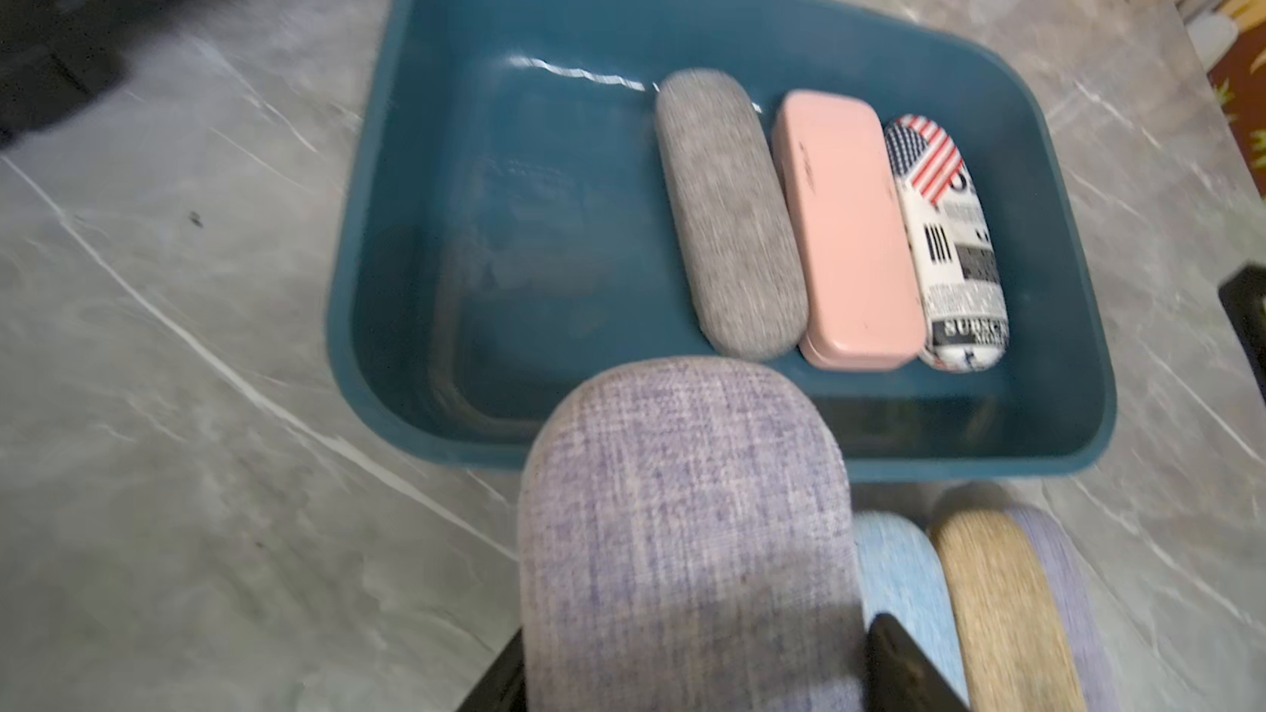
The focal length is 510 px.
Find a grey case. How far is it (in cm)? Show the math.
Position in the image: (735, 228)
Opposite edges: (676, 226), (784, 201)
Size in pixels = sqrt((784 - 676)**2 + (226 - 201)**2) = 111 px
Real size ~ 6.0 cm
Depth = focal length * real size / size in pixels = 510 * 6.0 / 111 = 27.6 cm
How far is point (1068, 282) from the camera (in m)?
0.282
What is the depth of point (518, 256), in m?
0.263
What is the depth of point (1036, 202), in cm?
30.5
